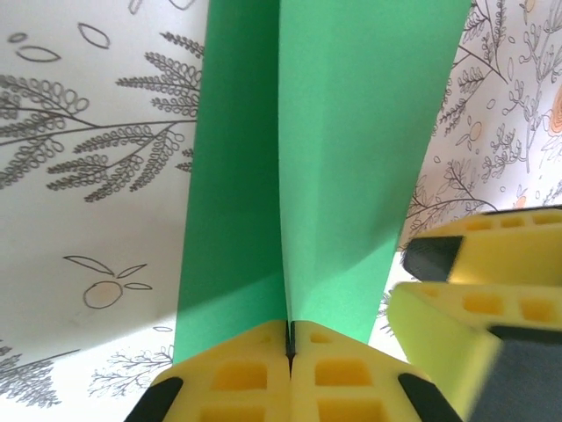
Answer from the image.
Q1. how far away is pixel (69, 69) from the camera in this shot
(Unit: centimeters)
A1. 6.5 centimeters

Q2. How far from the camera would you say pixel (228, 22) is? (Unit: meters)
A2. 0.078 meters

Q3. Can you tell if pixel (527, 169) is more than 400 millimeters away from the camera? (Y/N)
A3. N

